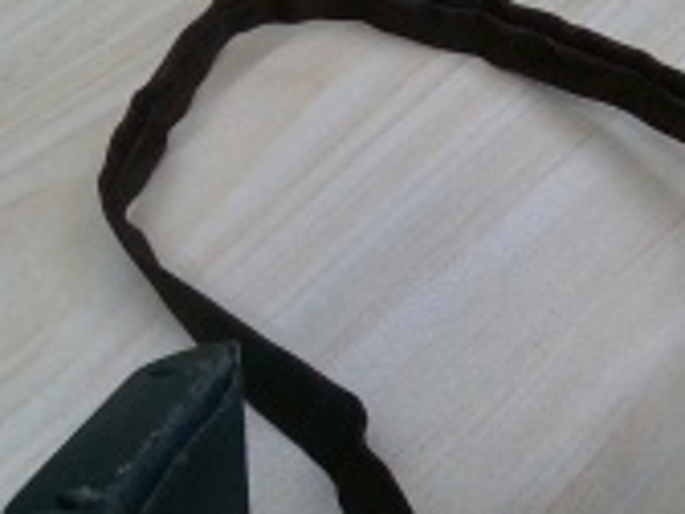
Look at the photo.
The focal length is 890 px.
> Does pixel (654,254) fall at a range of less than 90 mm from the camera? Answer yes or no.
no
> Roughly how far is pixel (132,316) from pixel (654,254) in the actual scene? Use mm. Roughly is fine.
approx. 97 mm
> How far is pixel (446,234) from where the picture was taken? Use mm. Roughly is fine.
approx. 168 mm
> how far away is pixel (356,271) from the camera in this shot
Use mm. Roughly is fine.
approx. 166 mm
> How far back from the lens is pixel (454,511)? Use mm. Roughly is fine.
approx. 142 mm
> Can you tell me whether pixel (438,361) or pixel (458,14) is closer to the camera?
pixel (438,361)
